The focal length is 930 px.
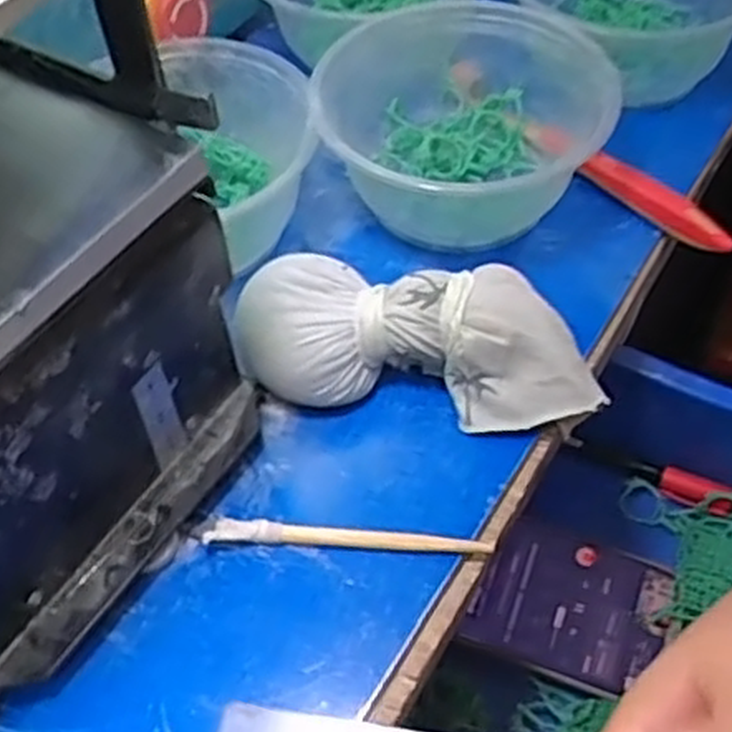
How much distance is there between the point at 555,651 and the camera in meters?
0.46

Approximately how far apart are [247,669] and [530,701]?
18.2 centimetres

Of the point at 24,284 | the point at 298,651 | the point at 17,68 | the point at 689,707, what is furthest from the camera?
the point at 298,651

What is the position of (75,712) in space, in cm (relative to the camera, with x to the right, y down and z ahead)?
(-10.0, 12.0, 31.8)

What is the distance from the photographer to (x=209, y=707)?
31.7cm

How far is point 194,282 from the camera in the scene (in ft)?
1.04

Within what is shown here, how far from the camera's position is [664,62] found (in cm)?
46.9

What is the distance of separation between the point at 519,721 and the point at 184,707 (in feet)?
0.62

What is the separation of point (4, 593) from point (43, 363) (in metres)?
0.09

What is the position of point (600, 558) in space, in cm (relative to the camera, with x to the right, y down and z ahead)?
(12.2, 10.1, 48.3)

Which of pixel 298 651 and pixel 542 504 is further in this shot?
pixel 542 504

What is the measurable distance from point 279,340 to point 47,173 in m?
0.12

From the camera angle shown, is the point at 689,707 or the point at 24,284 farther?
the point at 689,707

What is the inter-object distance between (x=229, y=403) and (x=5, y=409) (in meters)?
0.12

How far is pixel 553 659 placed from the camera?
45.6 cm

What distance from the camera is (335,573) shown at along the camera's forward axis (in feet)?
1.14

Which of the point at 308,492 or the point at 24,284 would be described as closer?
the point at 24,284

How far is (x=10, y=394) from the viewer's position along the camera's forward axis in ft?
0.87

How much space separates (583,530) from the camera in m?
0.49

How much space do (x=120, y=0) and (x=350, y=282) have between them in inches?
6.21

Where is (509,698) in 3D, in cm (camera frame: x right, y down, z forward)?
(6.9, 16.1, 44.7)

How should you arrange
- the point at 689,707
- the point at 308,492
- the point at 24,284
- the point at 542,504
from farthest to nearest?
1. the point at 542,504
2. the point at 308,492
3. the point at 689,707
4. the point at 24,284

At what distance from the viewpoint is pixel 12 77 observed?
299mm
